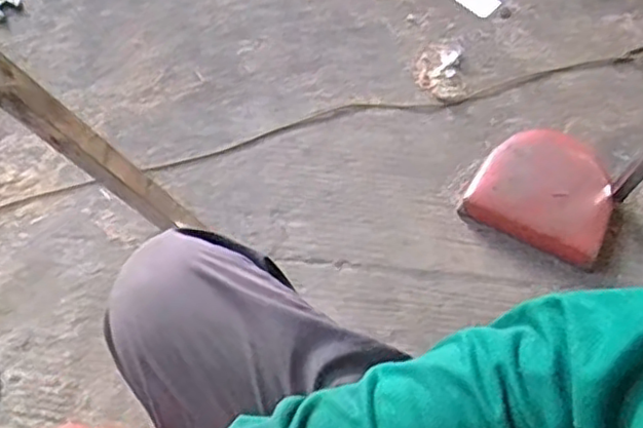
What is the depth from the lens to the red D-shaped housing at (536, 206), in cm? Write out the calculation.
Opposite edges: (476, 172), (607, 230)
True size parallel to the image plane ≈ 24.7 cm
Apparent size = √((607 − 476)² + (230 − 172)²) = 143 px
Focal length ≈ 680 px
Distance from the camera = focal length × true size ÷ apparent size = 680 × 24.7 ÷ 143 = 117.5 cm
